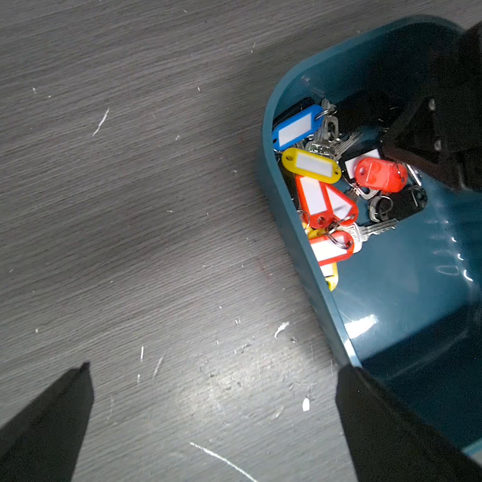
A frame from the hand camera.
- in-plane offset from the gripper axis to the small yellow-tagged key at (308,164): 79 millimetres to the right / 37 millimetres up
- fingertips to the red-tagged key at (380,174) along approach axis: 153 millimetres
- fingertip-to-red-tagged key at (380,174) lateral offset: 140 millimetres to the right
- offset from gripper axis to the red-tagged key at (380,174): 140 millimetres to the right / 29 millimetres up
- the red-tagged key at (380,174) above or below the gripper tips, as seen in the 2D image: above
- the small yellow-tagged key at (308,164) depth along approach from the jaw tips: 149 millimetres
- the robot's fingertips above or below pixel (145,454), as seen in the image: above
